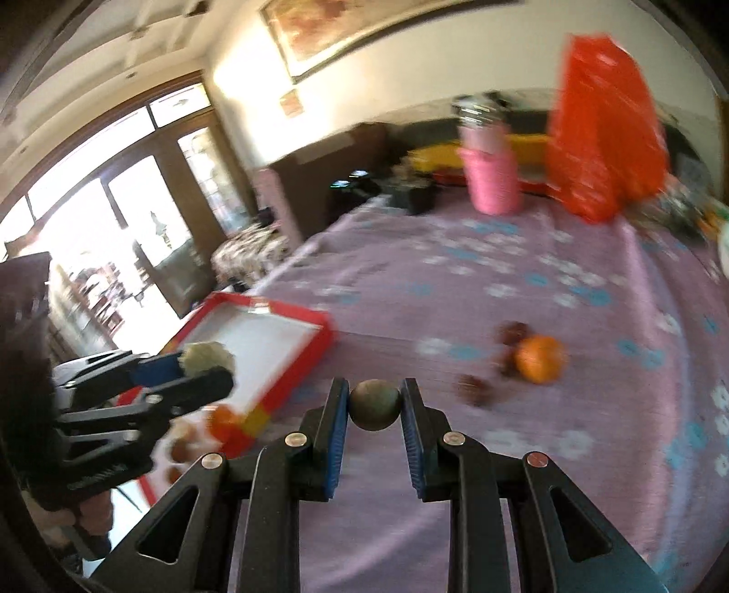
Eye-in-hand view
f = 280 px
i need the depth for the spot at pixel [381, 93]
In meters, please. 1.5 m
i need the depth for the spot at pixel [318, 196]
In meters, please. 1.4 m
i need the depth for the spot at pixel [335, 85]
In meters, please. 1.6 m
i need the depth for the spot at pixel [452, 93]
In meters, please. 1.3 m
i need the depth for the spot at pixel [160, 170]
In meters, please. 2.1 m
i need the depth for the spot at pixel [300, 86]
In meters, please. 1.8 m
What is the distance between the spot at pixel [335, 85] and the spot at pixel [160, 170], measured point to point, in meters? 2.1 m
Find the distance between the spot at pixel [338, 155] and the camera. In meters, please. 1.4 m
